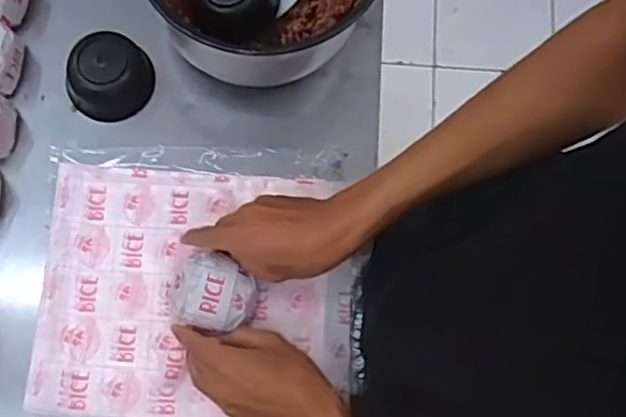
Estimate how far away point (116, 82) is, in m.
0.621
